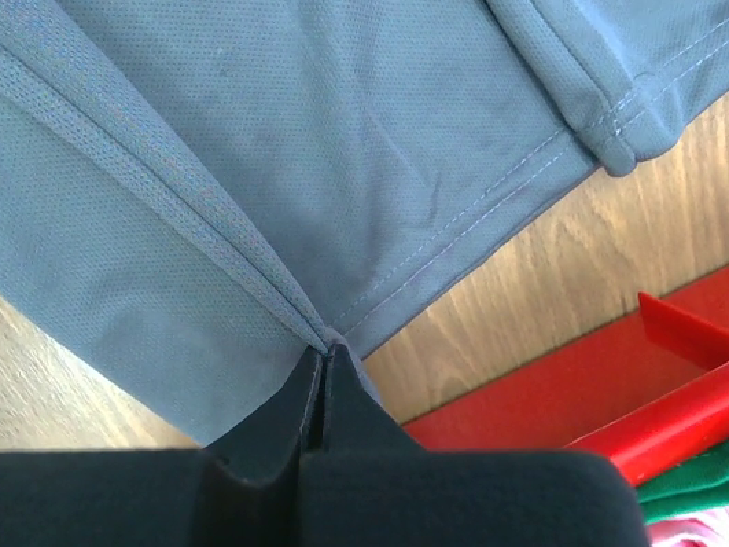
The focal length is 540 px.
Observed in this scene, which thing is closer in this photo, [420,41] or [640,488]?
[640,488]

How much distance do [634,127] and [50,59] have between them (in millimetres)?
169

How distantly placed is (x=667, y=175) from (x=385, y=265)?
0.12 meters

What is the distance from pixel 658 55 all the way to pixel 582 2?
3.8 cm

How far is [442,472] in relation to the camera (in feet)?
0.11

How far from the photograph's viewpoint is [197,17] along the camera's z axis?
153 mm

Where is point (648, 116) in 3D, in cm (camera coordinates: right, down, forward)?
(9.2, -5.1, 17.7)

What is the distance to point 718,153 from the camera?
0.22 m

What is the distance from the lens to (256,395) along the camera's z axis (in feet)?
0.54

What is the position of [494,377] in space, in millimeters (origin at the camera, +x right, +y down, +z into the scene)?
(54, 43, 223)

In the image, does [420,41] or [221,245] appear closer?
[221,245]

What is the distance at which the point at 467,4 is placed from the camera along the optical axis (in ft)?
0.56

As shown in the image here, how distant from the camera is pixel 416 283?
19.6 centimetres

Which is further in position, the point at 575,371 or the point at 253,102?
the point at 575,371

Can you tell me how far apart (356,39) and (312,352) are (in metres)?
0.10

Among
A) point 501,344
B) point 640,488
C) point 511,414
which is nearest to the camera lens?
point 640,488

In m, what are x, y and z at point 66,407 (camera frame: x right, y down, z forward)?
(-0.103, 0.046, 0.181)

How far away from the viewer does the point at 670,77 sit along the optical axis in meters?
0.19

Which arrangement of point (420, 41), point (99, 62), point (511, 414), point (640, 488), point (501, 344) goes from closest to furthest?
point (99, 62), point (640, 488), point (420, 41), point (511, 414), point (501, 344)

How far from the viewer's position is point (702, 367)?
180mm

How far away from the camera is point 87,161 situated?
5.30 inches

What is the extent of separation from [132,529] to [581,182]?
20.1 cm
